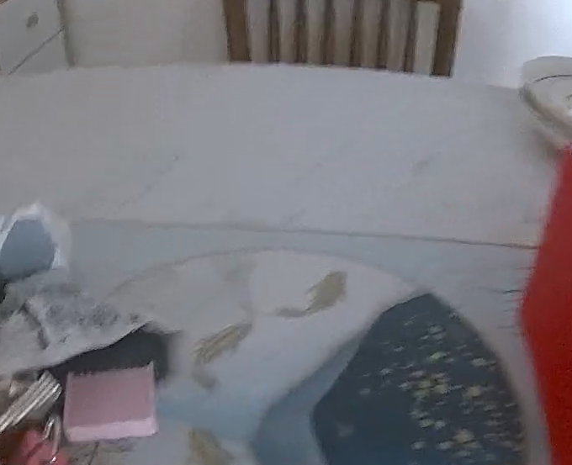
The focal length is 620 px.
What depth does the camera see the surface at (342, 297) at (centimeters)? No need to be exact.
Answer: 35 centimeters.
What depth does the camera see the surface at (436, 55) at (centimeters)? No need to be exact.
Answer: 114 centimeters.
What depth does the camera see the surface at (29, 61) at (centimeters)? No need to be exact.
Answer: 113 centimeters.
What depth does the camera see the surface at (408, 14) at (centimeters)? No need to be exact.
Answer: 115 centimeters.
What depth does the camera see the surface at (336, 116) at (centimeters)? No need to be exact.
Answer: 55 centimeters.
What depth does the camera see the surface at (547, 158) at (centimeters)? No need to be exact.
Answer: 50 centimeters.
